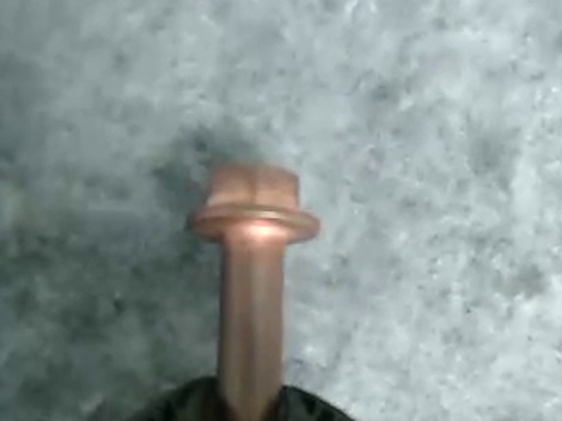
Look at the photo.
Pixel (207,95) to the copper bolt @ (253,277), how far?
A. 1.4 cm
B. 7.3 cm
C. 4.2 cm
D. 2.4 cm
C
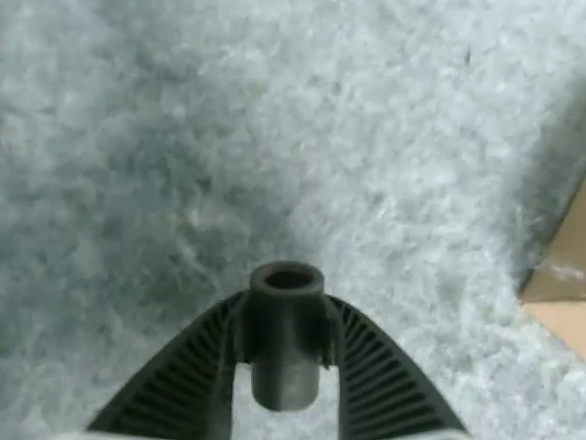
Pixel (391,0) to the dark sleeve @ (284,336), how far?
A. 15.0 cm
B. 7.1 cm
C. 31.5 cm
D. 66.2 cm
A
